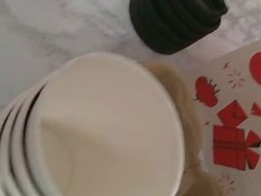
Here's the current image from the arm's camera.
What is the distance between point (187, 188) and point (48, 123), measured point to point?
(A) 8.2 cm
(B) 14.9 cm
B
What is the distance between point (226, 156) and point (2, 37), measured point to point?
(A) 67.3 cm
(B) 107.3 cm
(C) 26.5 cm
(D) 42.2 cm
C
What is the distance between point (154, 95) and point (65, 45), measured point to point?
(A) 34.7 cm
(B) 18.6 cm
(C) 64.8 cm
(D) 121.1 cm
B
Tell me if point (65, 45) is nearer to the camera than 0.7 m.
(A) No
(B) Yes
B
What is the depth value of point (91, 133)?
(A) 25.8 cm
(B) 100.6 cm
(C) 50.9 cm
A
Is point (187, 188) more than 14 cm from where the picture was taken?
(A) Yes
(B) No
A
